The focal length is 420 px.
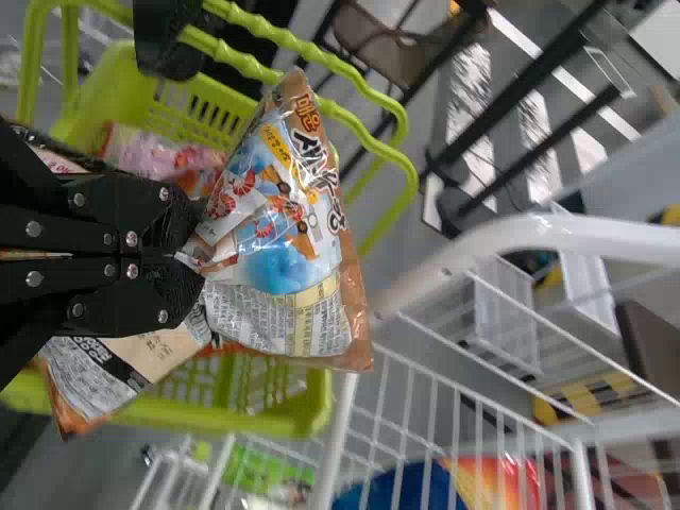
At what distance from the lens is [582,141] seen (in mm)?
3983

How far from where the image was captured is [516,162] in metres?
1.92

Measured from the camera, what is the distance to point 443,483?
0.35m

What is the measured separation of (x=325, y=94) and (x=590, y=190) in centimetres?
143.8

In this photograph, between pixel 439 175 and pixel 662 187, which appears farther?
pixel 439 175

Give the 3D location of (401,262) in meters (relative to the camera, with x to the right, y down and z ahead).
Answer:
(0.246, 0.046, 1.832)

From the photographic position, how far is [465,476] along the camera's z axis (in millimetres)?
349

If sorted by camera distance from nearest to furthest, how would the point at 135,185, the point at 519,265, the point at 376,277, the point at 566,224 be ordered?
the point at 135,185, the point at 566,224, the point at 376,277, the point at 519,265

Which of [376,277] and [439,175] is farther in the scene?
[439,175]

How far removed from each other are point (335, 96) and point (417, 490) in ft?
7.18

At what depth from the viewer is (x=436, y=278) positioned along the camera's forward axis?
0.876ft

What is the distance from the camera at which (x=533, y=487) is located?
350 millimetres

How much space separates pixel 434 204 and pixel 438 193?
10.1 centimetres

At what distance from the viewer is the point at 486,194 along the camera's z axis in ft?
6.80

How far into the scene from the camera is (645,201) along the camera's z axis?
177.8 centimetres

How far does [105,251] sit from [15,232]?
0.090 feet

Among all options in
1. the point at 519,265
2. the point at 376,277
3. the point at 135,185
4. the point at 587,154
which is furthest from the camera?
the point at 587,154

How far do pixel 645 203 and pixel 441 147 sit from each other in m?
1.11

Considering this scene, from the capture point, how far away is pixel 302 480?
73.3 cm

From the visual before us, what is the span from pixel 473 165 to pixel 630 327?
1.74 metres

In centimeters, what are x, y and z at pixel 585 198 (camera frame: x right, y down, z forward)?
(120.1, -27.2, 207.1)

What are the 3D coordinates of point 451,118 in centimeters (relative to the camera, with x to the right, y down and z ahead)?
(70.6, -89.3, 277.5)

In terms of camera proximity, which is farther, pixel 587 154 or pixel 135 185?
pixel 587 154
